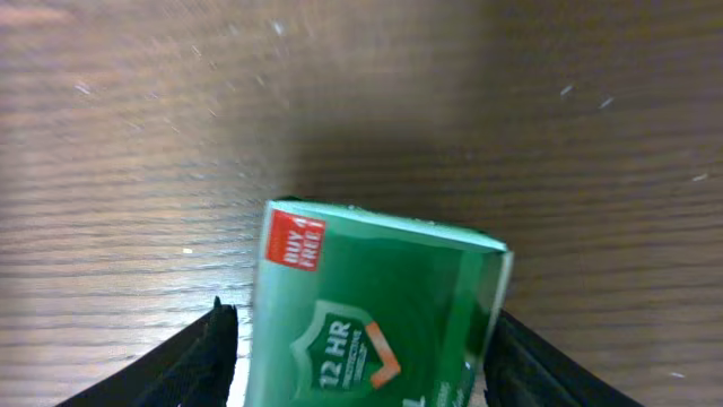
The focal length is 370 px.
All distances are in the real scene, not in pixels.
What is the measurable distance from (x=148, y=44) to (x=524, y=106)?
10.6 centimetres

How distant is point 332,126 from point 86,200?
3.01 inches

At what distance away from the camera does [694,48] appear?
93 millimetres

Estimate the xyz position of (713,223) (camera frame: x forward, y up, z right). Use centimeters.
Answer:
(9.5, -0.6, 9.3)

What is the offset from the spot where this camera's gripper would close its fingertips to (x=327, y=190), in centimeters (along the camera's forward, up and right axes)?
(0.7, 3.8, -0.8)

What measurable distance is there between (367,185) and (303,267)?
3.7 cm

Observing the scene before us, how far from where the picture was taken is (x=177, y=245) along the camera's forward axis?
4.18 inches

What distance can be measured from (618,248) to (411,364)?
0.067 metres

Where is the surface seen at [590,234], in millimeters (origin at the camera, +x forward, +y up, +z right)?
(98, -9, 62)

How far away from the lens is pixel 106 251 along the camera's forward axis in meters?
0.108

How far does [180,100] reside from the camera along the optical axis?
104 mm

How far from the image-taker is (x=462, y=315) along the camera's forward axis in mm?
72

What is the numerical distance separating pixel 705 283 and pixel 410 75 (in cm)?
9.6

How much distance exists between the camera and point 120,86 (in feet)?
0.344

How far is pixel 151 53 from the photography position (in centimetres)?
10.4

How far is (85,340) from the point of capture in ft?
0.362

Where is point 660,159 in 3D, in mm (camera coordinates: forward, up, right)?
(95, 11, 79)

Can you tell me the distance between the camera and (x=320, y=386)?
0.241 ft

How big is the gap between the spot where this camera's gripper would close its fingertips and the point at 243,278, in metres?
0.037

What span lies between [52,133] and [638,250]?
6.65 inches

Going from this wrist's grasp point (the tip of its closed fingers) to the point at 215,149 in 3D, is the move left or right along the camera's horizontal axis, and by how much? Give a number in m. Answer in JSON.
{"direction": "left", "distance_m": 0.040}
